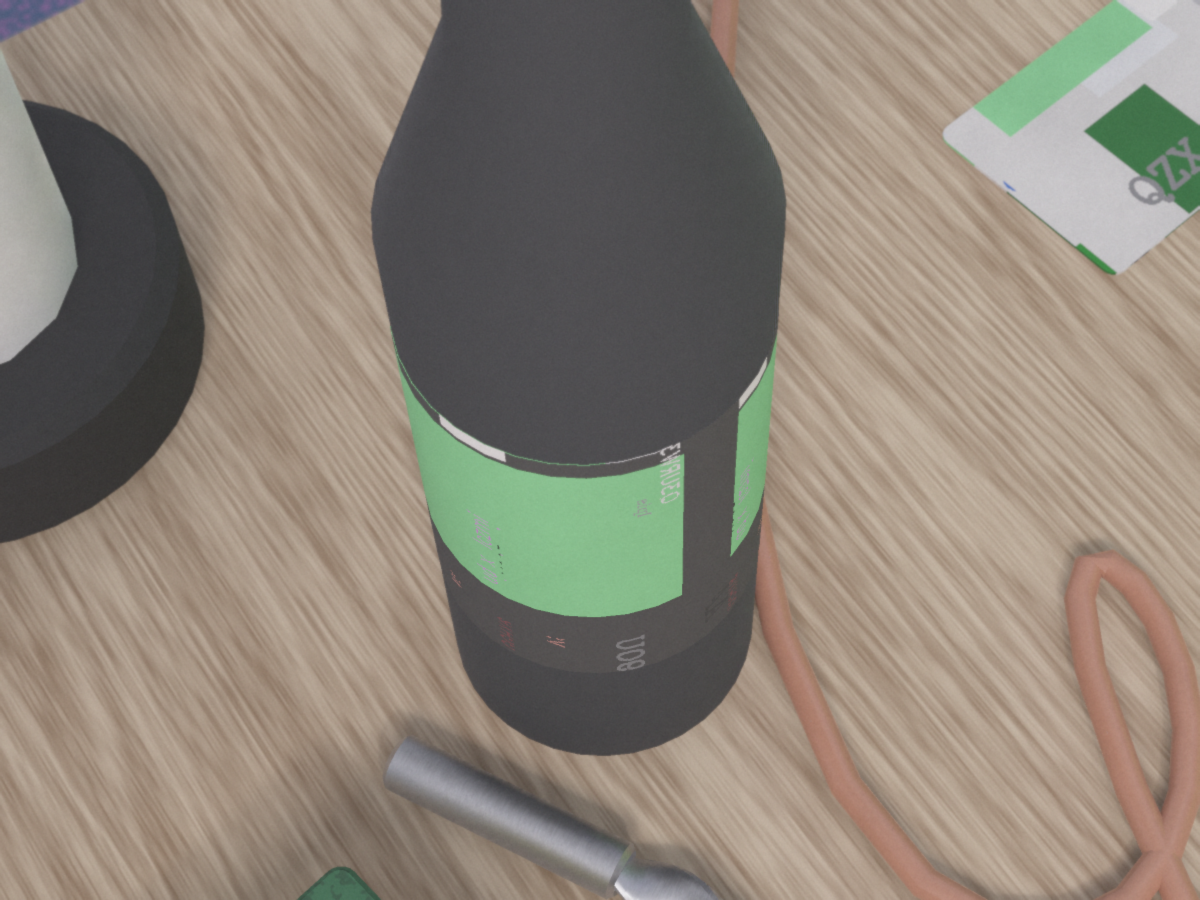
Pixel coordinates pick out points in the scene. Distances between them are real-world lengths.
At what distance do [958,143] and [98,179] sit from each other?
19.2 cm

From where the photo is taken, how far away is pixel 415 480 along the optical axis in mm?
436

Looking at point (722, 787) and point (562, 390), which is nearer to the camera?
point (562, 390)

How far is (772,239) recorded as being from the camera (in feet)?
0.959

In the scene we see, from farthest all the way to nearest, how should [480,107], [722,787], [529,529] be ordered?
1. [722,787]
2. [529,529]
3. [480,107]

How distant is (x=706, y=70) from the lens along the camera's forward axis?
269 mm

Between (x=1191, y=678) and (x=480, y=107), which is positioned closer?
(x=480, y=107)

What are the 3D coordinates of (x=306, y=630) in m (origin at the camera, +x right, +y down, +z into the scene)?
(-0.059, 0.036, 0.420)

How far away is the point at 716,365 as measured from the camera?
29.5 centimetres

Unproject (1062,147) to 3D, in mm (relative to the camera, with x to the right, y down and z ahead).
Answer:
(105, -69, 474)

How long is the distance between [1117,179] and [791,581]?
126 millimetres

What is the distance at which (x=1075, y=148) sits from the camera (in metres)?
0.474

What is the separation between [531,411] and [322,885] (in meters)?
0.105

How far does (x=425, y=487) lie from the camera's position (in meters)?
0.350

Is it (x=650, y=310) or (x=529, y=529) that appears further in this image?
(x=529, y=529)

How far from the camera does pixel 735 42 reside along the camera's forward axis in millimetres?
488

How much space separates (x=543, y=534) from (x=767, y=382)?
0.139 feet

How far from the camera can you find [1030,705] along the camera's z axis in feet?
1.336

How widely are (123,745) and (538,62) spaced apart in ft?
0.685

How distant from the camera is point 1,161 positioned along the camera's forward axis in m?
0.380

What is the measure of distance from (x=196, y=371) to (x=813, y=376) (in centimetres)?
13.2

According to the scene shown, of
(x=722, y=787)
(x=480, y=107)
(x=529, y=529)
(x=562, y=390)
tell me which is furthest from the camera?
(x=722, y=787)

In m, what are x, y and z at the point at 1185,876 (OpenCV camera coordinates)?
(0.108, 0.079, 0.383)
